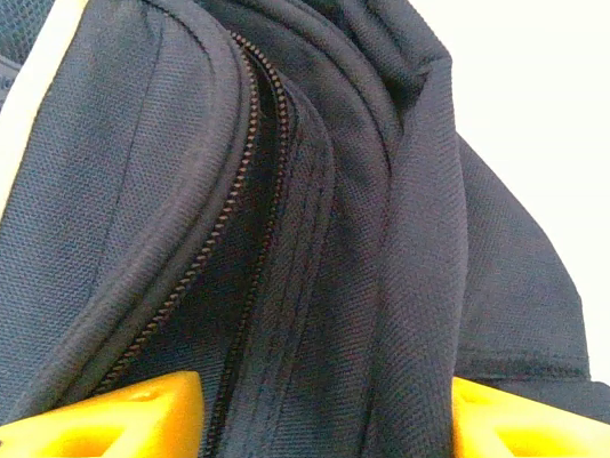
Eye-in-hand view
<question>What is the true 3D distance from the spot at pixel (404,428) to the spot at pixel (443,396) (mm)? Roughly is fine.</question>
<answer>8 mm</answer>
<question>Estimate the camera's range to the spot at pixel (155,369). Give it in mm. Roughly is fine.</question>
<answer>95 mm</answer>
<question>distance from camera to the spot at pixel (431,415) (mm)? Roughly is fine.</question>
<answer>74 mm</answer>
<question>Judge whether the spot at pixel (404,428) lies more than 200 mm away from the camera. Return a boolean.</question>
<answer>false</answer>
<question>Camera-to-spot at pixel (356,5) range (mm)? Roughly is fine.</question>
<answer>124 mm</answer>
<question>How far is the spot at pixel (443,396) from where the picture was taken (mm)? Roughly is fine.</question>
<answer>75 mm</answer>
